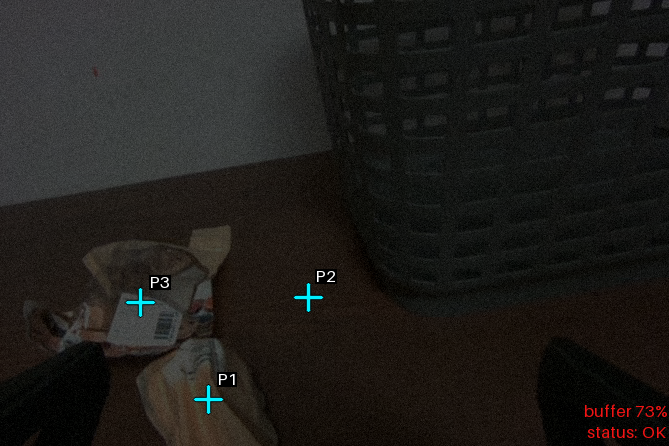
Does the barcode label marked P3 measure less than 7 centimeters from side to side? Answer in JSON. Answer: {"answer": true}
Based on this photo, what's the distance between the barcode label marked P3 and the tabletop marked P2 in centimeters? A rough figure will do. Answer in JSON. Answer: {"answer_cm": 14}
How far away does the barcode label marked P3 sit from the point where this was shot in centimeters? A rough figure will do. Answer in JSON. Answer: {"answer_cm": 31}
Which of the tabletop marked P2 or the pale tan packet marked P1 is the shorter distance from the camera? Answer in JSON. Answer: {"answer": "pale tan packet"}
